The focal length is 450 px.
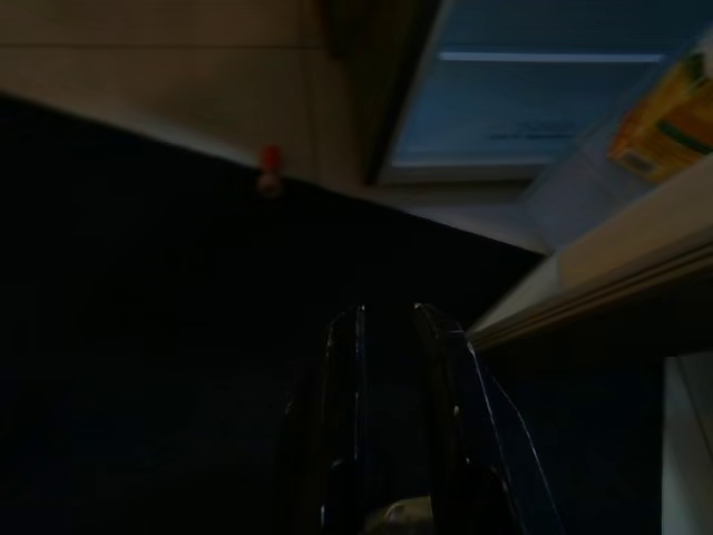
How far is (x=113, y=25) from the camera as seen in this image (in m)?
0.824

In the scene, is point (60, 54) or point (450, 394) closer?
point (450, 394)

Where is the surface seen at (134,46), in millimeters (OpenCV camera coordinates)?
(-406, -408, 815)

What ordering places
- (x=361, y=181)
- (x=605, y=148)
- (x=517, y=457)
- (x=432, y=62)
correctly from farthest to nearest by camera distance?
(x=361, y=181)
(x=605, y=148)
(x=432, y=62)
(x=517, y=457)

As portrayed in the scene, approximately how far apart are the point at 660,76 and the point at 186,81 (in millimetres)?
734

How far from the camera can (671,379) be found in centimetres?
71.8

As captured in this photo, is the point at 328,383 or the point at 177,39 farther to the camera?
the point at 177,39

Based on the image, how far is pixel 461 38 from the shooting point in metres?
0.486

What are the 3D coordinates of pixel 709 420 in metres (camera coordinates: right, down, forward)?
(0.569, 0.246, 0.705)

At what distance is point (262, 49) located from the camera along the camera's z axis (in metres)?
0.835

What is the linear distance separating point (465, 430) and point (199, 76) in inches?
34.56

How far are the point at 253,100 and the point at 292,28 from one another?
0.633ft

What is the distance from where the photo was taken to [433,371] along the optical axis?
0.077 meters

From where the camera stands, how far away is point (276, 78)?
2.680 ft

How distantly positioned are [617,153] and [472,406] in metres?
0.659

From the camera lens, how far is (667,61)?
52.7 centimetres

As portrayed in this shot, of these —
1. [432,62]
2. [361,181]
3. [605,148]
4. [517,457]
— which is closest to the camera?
[517,457]

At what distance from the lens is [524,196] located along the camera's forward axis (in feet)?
2.562

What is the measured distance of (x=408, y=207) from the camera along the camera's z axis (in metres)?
0.750

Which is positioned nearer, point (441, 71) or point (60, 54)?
point (441, 71)

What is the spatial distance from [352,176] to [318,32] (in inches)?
13.11

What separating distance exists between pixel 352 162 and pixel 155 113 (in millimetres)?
356

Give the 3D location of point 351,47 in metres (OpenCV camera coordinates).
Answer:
(-0.005, -0.374, 0.753)
